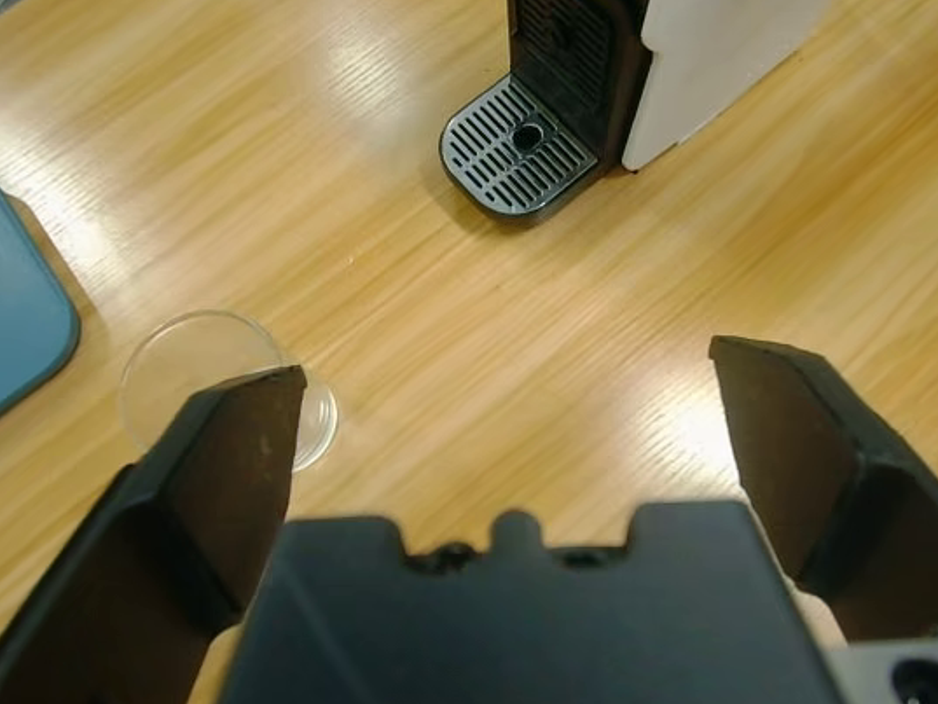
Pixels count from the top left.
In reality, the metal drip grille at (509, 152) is 0.08 m wide.
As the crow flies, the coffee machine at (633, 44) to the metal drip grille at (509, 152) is 0.10 m.
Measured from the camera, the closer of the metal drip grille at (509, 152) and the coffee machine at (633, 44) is the coffee machine.
